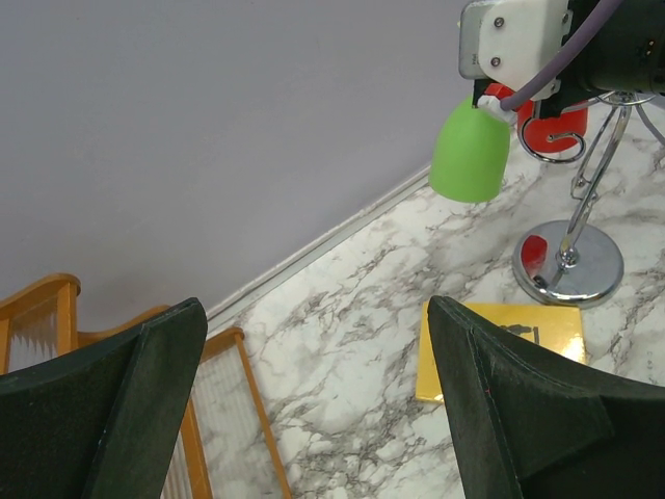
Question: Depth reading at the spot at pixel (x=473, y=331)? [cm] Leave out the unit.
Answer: 10.6

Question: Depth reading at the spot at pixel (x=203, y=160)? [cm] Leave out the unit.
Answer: 55.8

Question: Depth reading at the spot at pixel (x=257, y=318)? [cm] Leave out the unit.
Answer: 71.8

